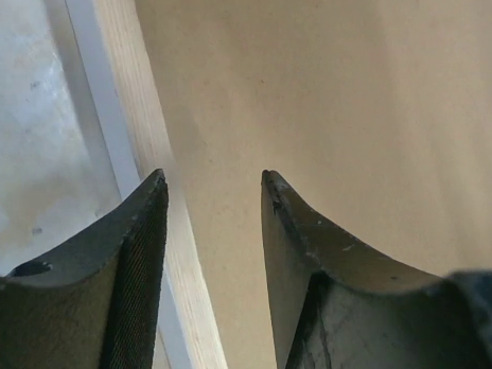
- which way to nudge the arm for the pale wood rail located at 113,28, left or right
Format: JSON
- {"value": "left"}
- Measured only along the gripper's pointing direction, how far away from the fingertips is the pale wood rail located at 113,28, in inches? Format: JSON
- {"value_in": 1.6}
